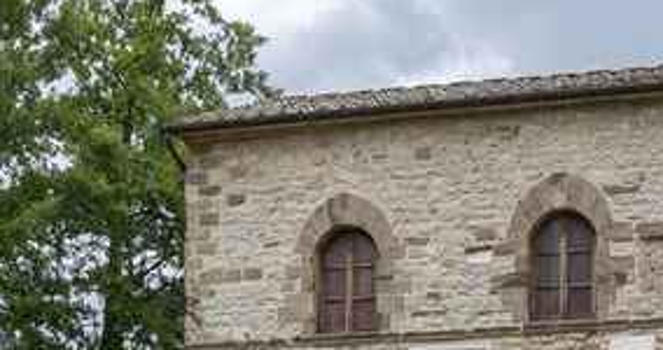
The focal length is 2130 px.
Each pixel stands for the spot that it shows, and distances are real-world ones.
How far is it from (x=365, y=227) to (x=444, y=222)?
1.07 metres

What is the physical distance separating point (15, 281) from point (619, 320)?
11873 mm

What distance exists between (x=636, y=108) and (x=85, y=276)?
12.3m

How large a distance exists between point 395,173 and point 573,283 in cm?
265

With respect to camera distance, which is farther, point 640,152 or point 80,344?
point 80,344

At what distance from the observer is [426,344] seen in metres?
25.2

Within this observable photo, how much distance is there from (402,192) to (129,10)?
40.2 ft

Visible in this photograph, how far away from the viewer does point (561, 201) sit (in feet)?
81.2

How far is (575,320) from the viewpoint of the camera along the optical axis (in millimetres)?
24465

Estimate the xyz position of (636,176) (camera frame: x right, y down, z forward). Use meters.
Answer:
(3.51, 0.01, 24.41)

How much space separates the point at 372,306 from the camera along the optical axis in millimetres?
25834

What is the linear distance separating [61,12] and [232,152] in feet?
27.3

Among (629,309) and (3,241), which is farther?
(3,241)

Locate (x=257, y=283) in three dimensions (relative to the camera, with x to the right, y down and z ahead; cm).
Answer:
(-91, 135, 2655)

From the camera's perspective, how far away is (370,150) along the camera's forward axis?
26067 millimetres

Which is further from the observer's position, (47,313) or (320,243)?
(47,313)

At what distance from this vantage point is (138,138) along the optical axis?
115 ft

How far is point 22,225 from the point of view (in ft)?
106

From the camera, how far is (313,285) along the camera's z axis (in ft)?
86.0

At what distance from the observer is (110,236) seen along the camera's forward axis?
33963mm

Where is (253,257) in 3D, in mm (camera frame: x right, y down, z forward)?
(-972, 1034, 26658)
